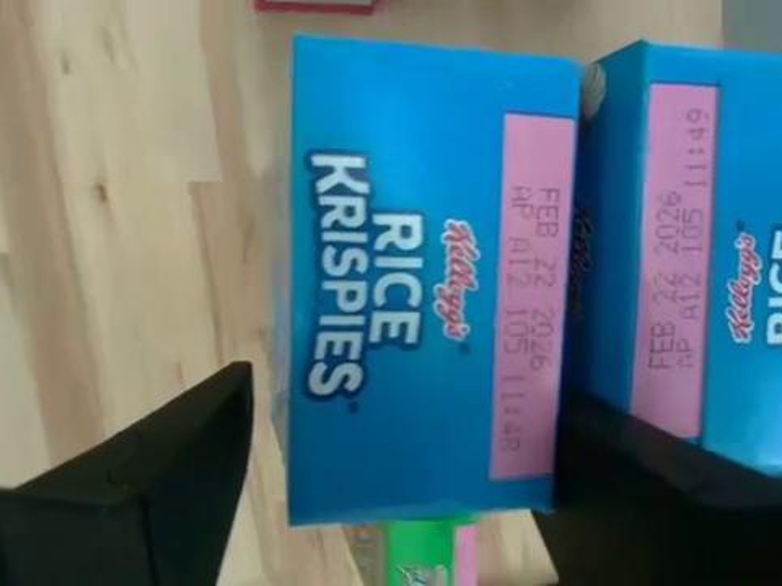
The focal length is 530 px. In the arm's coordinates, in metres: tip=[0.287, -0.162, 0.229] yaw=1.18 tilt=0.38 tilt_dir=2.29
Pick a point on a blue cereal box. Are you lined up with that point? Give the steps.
Blue cereal box: at (434, 129)
Spot straight below the gripper: (378, 387)
Offset right in the picture ≈ -0.001 m
Offset up in the picture ≈ 0.044 m
Picture right, in the arm's axes = (cos(yaw), sin(yaw)) = (cos(1.18), sin(1.18)) = (0.381, 0.925)
Picture up, in the arm's axes = (-sin(yaw), cos(yaw)) = (-0.925, 0.381)
Move = offset right × picture right + offset up × picture up = -0.001 × (0.381, 0.925) + 0.044 × (-0.925, 0.381) = (-0.041, 0.016) m
Target = tip + move = (0.287, -0.162) + (-0.041, 0.016) = (0.246, -0.146) m
Distance to move = √((-0.041)² + 0.016²) = 0.044 m
Lined up (within 0.02 m)? 0.044 ≥ 0.02, so no
